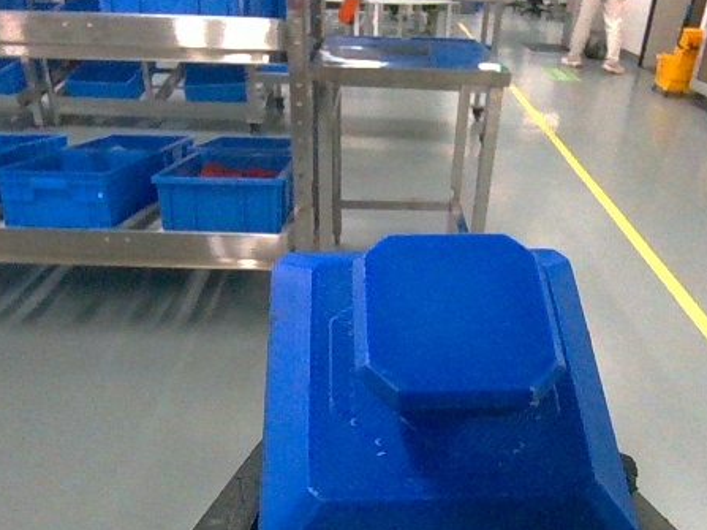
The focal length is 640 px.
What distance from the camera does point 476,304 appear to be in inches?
2.69

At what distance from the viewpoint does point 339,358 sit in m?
0.075

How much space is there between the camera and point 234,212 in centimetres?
180.3

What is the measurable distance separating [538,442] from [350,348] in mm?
24

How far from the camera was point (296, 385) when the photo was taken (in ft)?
0.241

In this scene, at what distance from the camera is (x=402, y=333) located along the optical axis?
6.6 centimetres

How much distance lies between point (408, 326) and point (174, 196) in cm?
180.0

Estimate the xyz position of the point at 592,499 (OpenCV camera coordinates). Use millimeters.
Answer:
(25, 25, 65)

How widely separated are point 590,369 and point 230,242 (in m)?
1.765

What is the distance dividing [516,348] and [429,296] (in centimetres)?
1.1

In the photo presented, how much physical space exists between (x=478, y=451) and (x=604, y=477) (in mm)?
14

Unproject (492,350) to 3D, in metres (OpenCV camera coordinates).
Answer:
(0.014, 0.009, 0.064)

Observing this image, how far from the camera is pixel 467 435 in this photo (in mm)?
68

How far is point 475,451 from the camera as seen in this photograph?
0.221 feet

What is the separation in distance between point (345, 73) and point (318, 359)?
1.782m

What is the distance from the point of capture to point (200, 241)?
1801mm

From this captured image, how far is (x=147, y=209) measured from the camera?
2.008 metres

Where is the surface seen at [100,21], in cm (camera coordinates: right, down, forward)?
(-58.8, -56.5, 156.7)
